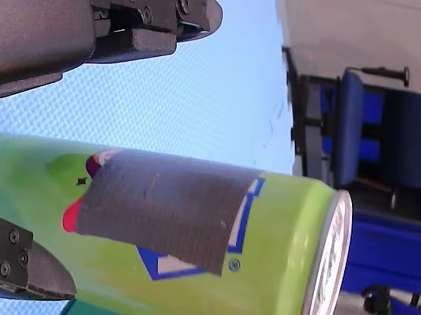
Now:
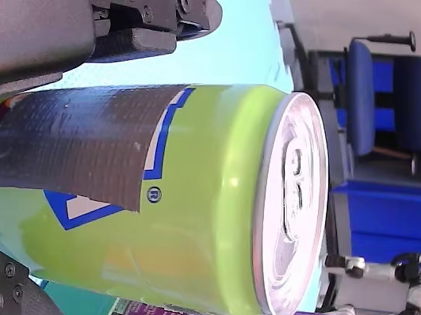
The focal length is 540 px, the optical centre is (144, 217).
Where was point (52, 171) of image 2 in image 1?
[146, 232]
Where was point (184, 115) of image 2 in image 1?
[261, 204]
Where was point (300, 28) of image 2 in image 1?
[295, 53]
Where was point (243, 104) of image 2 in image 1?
[305, 202]
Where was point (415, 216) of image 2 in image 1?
[389, 248]
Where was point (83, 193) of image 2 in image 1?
[174, 255]
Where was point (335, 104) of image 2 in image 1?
[322, 131]
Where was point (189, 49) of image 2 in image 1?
[211, 90]
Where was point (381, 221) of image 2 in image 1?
[354, 250]
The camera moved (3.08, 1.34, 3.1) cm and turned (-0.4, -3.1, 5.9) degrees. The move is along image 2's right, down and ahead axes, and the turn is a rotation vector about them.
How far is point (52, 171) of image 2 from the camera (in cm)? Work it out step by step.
Same point in image 1: (146, 232)
Lens distortion: small
Without the rotation = (146, 232) rotated by (0.4, 3.1, -5.9) degrees = (177, 226)
Parallax in x = 177 − 52 = 125 px
Pixels from centre = 177 − 144 = 33 px
Depth = (focal length × move right − pixels from centre × move ahead) / parallax = (540 × 3.08 − 33 × 3.1) / 125 = (1663.2 − 102.3) / 125 = 1560.9 / 125 = 12.5 cm
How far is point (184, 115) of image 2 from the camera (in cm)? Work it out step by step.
Same point in image 1: (261, 204)
Lens distortion: small
Without the rotation = (261, 204) rotated by (0.4, 3.1, -5.9) degrees = (290, 186)
Parallax in x = 290 − 184 = 106 px
Pixels from centre = 290 − 144 = 146 px
Depth = (focal length × move right − pixels from centre × move ahead) / parallax = (540 × 3.08 − 146 × 3.1) / 106 = (1663.2 − 452.6) / 106 = 1210.6 / 106 = 11.4 cm
